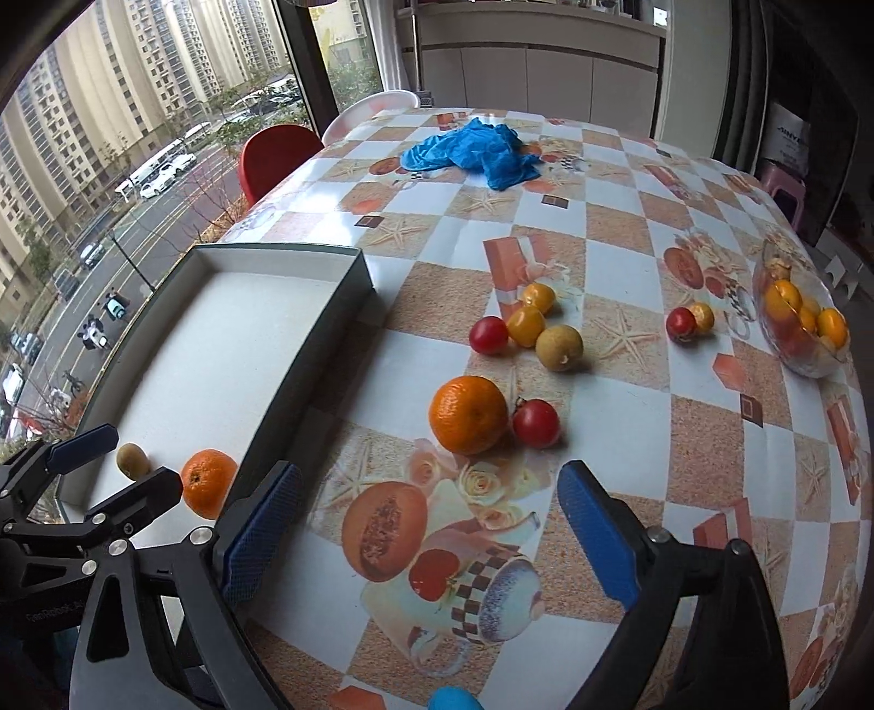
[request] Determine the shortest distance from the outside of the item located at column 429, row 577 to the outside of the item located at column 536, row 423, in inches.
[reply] 2.5 inches.
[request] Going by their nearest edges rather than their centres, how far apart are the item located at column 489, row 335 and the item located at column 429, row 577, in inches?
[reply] 4.2 inches.
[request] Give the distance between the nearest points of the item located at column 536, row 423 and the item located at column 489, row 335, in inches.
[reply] 1.5 inches.
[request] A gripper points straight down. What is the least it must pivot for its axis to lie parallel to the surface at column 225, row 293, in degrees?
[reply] 89 deg.
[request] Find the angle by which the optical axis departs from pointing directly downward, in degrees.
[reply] 34 deg.
